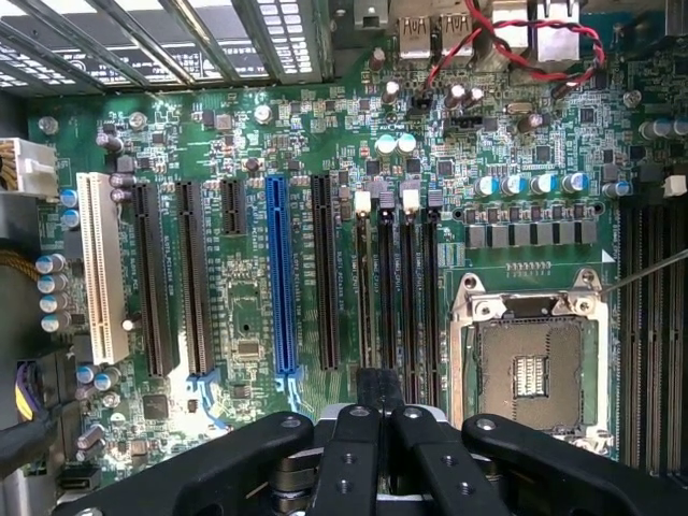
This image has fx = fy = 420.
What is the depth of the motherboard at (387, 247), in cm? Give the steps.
Actual size ≈ 26.5 cm
Edge pixels: (66, 264), (618, 236)
Apparent size = √((618 - 66)² + (264 - 236)²) = 553 px
Depth = focal length · actual size / apparent size = 420 · 26.5 / 553 = 20.1 cm
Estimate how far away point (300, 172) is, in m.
0.20
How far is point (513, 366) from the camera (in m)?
0.20
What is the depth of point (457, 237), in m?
0.20
